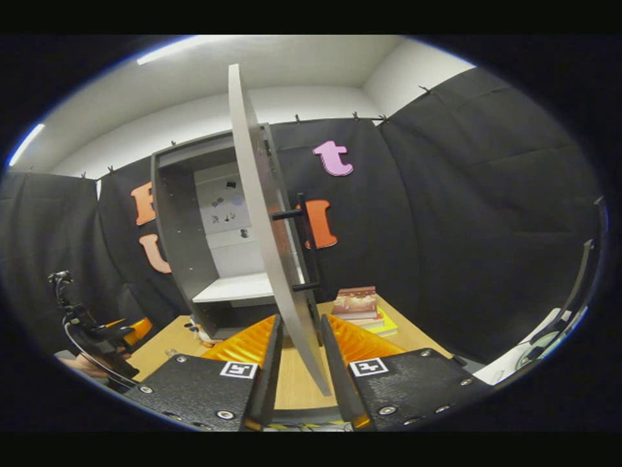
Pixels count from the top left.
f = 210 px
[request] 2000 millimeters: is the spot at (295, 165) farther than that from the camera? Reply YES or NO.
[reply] NO.
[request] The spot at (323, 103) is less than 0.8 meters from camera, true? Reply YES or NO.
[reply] NO.
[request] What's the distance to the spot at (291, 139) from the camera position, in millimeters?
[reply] About 1100 millimeters.
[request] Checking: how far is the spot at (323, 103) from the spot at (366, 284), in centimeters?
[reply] About 182.6 centimeters.
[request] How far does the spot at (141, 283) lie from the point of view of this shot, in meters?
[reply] Maybe 0.969 meters.
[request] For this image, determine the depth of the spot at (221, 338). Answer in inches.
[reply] It's roughly 26.3 inches from the lens.
